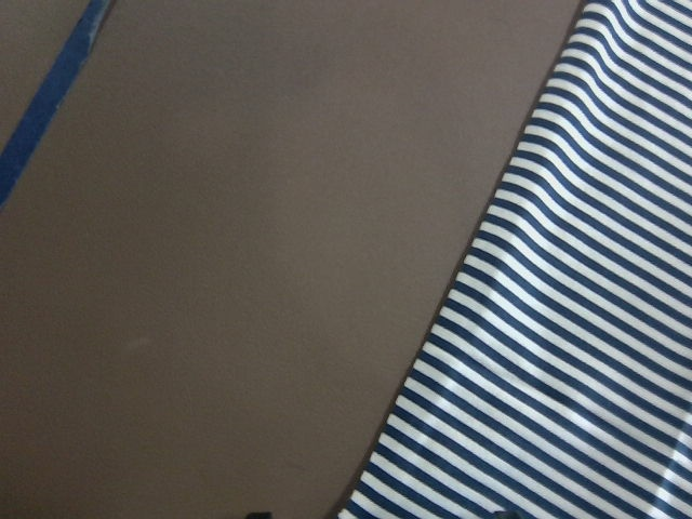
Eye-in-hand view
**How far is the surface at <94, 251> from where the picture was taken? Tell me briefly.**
Somewhere near 6.5 inches.

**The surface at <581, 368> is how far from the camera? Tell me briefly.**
It's 6.4 inches away.

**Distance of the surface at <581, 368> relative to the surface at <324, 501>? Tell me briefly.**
It comes to 3.6 inches.

